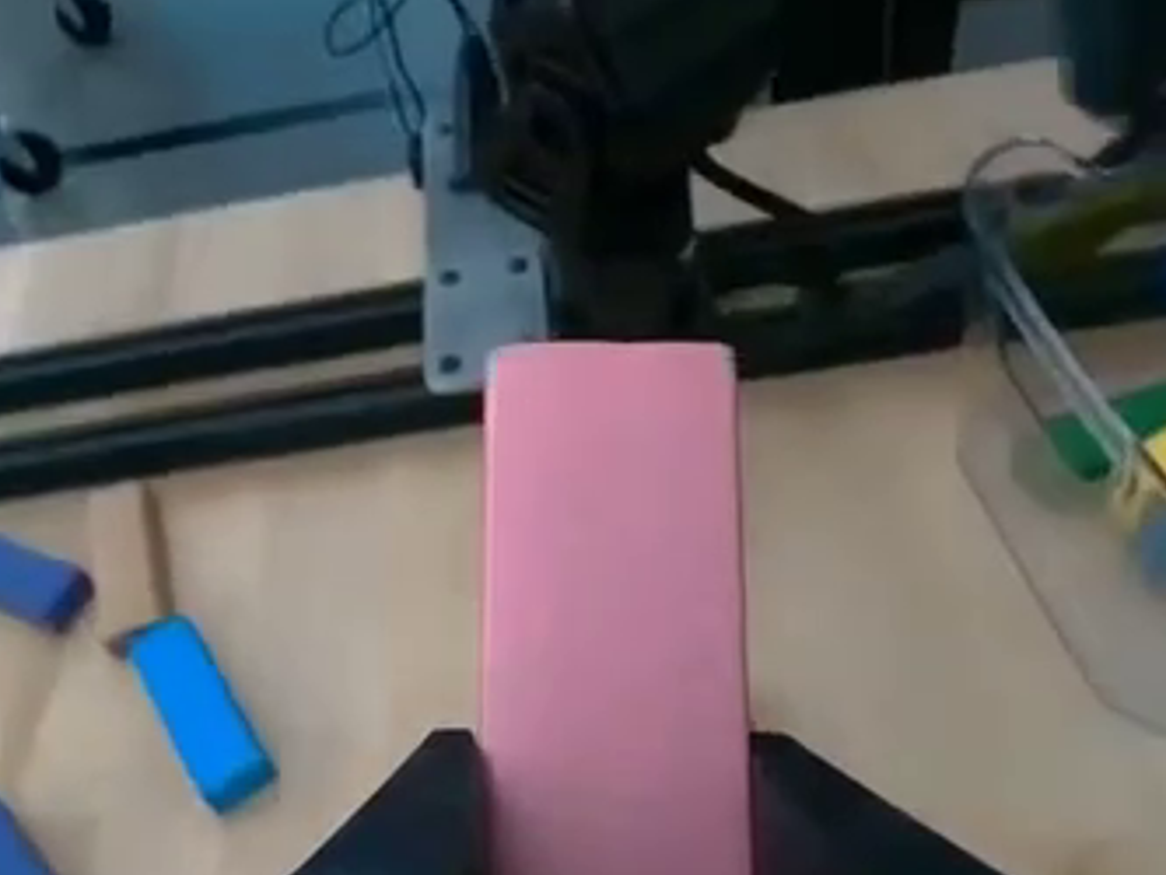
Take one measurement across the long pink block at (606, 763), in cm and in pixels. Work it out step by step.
Real size ≈ 2.3 cm
Endpoints: (484, 763), (751, 763)
Size in pixels = 751 − 484 = 267 px
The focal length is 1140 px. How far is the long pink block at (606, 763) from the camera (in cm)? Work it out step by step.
Distance = focal length × real size / size in pixels = 1140 × 2.3 / 267 = 9.8 cm
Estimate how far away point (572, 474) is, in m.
0.107
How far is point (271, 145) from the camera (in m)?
2.170
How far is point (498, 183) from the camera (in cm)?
39.5
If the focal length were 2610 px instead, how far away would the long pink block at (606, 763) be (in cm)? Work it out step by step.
Distance = focal length × real size / size in pixels = 2610 × 2.3 / 267 = 22.5 cm
